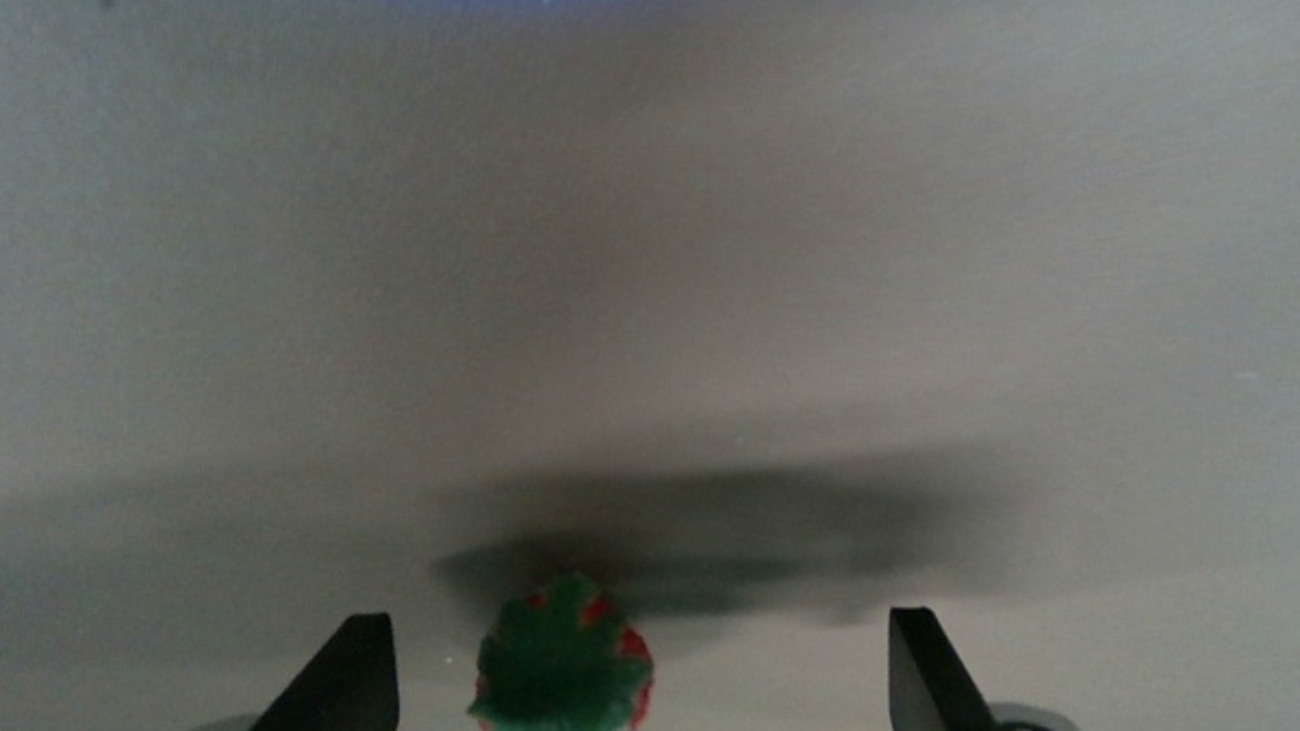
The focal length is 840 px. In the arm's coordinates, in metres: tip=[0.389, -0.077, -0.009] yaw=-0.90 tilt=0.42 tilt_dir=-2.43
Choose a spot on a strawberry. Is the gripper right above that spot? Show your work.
Strawberry: pixel (561, 677)
Spot straight below the gripper: (644, 632)
Offset right in the picture ≈ -0.014 m
Offset up in the picture ≈ 0.008 m (as if seen from straight overhead; perspective puts the point's pixel below the landing spot)
Picture right, in the arm's axes = (cos(yaw), sin(yaw)) = (cos(-0.90), sin(-0.90)) = (0.622, -0.783)
Picture up, in the arm's axes = (-sin(yaw), cos(yaw)) = (0.783, 0.622)
Move = offset right × picture right + offset up × picture up = -0.014 × (0.622, -0.783) + 0.008 × (0.783, 0.622) = (-0.002, 0.016) m
Target = tip + move = (0.389, -0.077) + (-0.002, 0.016) = (0.387, -0.061) m
Length of the move = √((-0.002)² + 0.016²) = 0.016 m
Lined up (within 0.02 m)? 0.016 < 0.02, so yes
